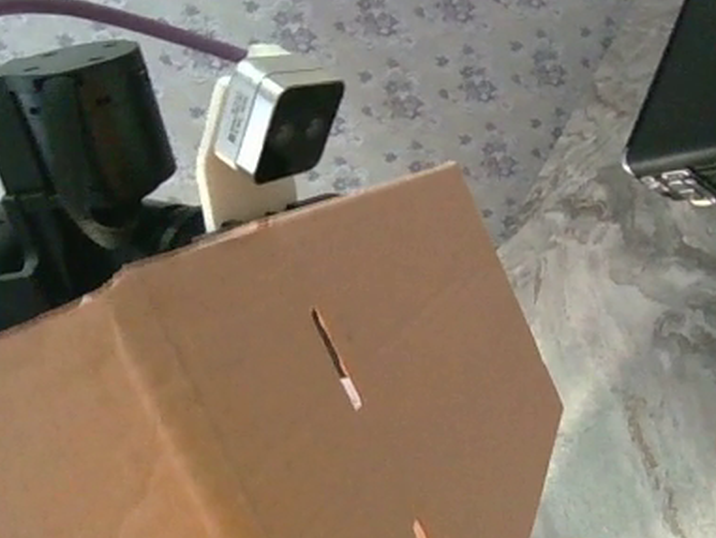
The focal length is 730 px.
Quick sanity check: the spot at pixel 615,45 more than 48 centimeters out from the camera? Yes.
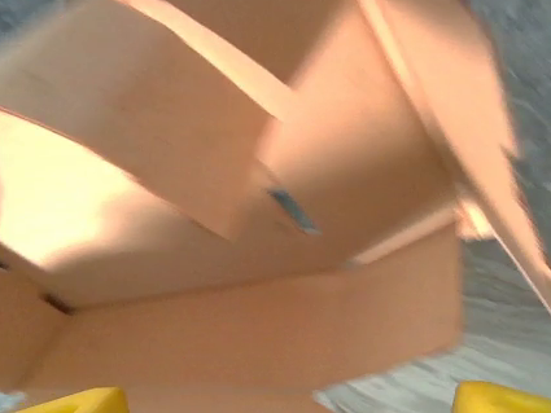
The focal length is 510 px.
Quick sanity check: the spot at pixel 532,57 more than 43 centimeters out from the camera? No.
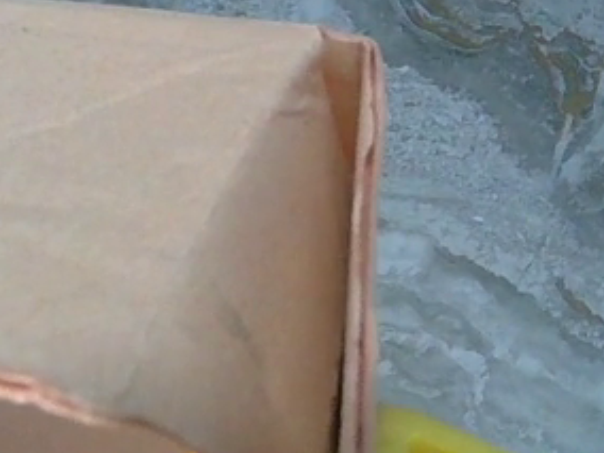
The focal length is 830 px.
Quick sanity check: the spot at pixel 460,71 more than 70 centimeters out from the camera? No.
